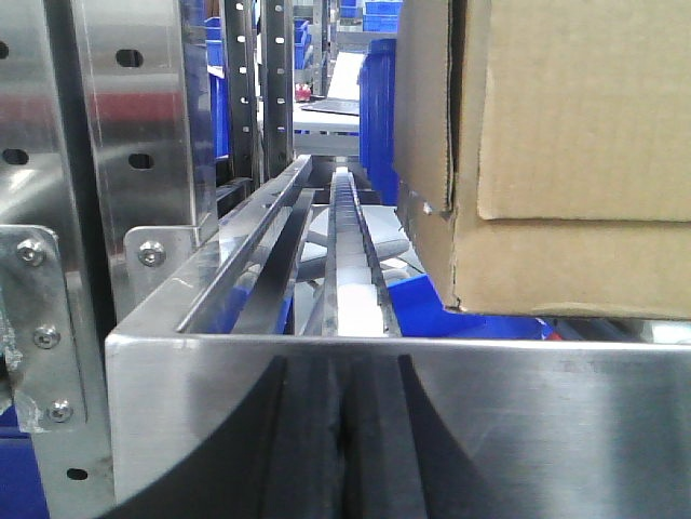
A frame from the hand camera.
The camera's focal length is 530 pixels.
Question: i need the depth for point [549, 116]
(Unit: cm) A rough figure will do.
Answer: About 21 centimetres.

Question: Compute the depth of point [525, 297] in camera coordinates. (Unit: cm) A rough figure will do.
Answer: Close to 21 centimetres.

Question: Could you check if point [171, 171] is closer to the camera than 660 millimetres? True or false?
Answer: true

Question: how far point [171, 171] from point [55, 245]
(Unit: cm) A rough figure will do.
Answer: Best guess: 7 centimetres.

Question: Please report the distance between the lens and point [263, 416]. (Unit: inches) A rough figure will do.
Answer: About 3 inches from the camera.

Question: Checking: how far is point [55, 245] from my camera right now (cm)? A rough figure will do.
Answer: About 27 centimetres from the camera.

